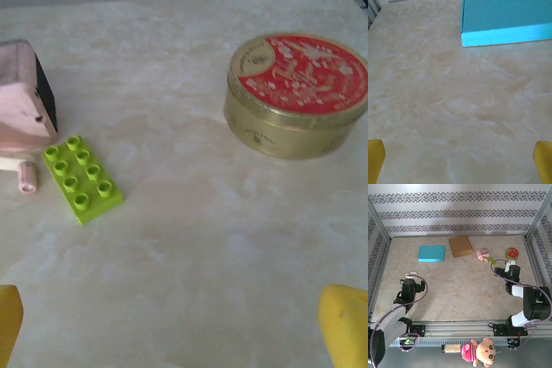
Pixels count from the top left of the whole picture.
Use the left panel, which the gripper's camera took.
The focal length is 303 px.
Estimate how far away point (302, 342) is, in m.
0.15
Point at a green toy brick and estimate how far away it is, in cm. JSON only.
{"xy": [82, 179], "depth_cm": 19.6}
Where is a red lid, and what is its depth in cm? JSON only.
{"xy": [297, 93], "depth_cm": 19.3}
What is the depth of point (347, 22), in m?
0.32
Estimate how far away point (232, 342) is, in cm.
14.8
